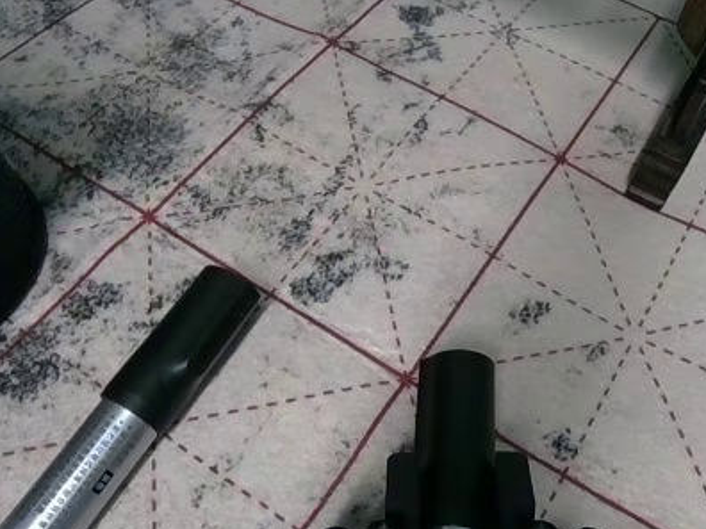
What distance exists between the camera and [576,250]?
0.222 metres

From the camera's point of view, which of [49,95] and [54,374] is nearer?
[54,374]

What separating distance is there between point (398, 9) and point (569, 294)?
0.479ft

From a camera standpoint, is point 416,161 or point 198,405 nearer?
point 198,405

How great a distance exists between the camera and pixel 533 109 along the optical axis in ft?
0.840

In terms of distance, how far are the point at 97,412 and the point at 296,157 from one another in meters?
0.107

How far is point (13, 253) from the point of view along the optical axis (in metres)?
0.214

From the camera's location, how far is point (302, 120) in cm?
25.6

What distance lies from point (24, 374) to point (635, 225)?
192mm

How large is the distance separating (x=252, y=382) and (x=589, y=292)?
105 millimetres

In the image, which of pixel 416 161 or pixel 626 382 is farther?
pixel 416 161

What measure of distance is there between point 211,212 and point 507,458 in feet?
0.419

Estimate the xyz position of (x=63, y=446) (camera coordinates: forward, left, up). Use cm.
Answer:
(19.4, 7.6, -4.8)

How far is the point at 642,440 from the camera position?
0.187 meters

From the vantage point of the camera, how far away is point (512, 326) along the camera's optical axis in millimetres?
208

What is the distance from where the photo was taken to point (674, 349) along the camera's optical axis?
201 mm

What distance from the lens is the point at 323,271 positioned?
0.221 meters

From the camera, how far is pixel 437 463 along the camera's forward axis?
15.9cm

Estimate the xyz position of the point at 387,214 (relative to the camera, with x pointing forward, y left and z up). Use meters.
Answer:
(0.232, -0.012, 0.017)

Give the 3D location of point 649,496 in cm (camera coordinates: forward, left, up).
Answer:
(17.9, -7.8, -6.1)
